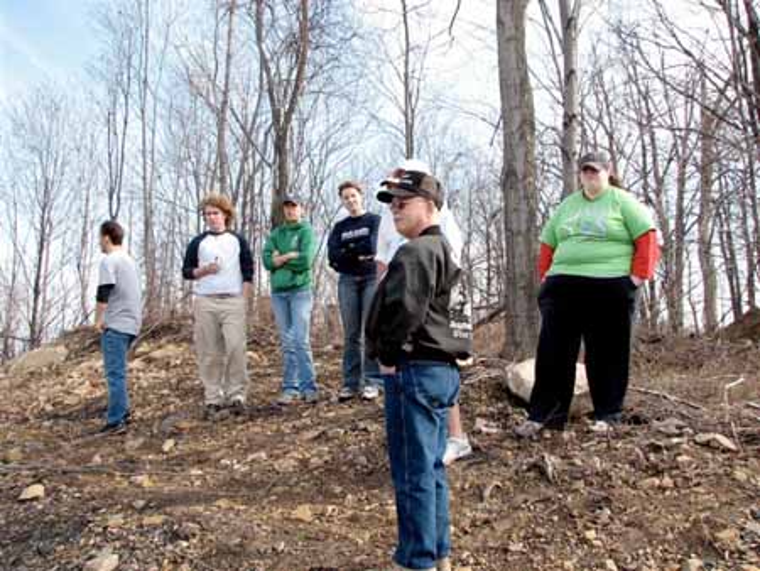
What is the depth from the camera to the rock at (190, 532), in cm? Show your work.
Opposite edges: (176, 531), (200, 531)
Real size across the line of sight ~ 11.6 cm
Size in pixels = 200 - 176 = 24 px
Focal length ~ 670 px
Depth = focal length * real size / size in pixels = 670 * 11.6 / 24 = 323.8 cm
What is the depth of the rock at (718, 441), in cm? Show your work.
Opposite edges: (694, 437), (738, 449)
Real size across the line of sight ~ 25.3 cm
Size in pixels = sqrt((738 - 694)**2 + (449 - 437)**2) = 46 px
Depth = focal length * real size / size in pixels = 670 * 25.3 / 46 = 368.5 cm
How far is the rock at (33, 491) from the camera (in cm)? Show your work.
Opposite edges: (18, 496), (45, 492)
Real size across the line of sight ~ 16.4 cm
Size in pixels = sqrt((45 - 18)**2 + (496 - 492)**2) = 27 px
Depth = focal length * real size / size in pixels = 670 * 16.4 / 27 = 407.0 cm
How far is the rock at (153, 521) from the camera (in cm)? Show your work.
Opposite edges: (141, 521), (166, 519)
Real size across the line of sight ~ 12.5 cm
Size in pixels = sqrt((166 - 141)**2 + (521 - 519)**2) = 25 px
Depth = focal length * real size / size in pixels = 670 * 12.5 / 25 = 335.0 cm
